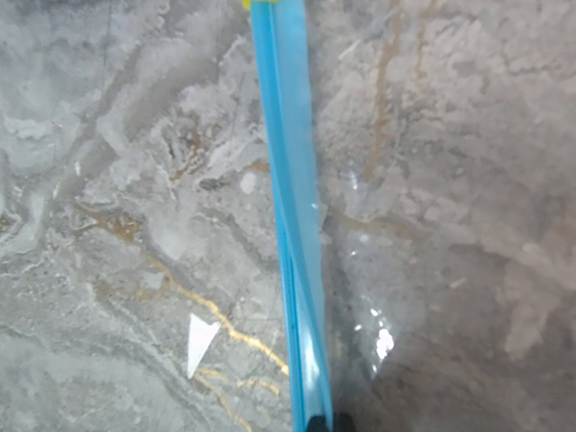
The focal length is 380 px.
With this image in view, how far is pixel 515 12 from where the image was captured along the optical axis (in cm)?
7.1

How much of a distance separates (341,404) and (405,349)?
2.3 centimetres

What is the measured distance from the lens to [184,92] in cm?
10.7

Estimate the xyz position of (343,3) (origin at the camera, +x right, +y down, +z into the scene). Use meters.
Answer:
(0.013, -0.045, 0.086)

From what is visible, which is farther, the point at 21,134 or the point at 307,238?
the point at 21,134

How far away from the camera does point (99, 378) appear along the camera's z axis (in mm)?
132

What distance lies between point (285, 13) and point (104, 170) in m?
0.071

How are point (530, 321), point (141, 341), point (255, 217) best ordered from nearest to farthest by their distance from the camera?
point (530, 321)
point (255, 217)
point (141, 341)

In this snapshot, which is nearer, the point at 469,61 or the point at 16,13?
the point at 469,61

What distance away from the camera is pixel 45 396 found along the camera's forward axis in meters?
0.145

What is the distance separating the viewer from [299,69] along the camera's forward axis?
90 mm

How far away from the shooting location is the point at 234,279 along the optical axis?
0.349ft

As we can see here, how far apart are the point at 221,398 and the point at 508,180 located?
94mm

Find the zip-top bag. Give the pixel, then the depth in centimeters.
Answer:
(376, 340), 9.0 centimeters

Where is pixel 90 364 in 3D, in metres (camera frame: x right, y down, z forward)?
(-0.065, 0.046, 0.134)

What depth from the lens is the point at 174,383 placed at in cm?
11.9

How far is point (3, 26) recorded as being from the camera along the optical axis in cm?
13.3

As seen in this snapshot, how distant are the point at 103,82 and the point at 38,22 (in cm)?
3.0
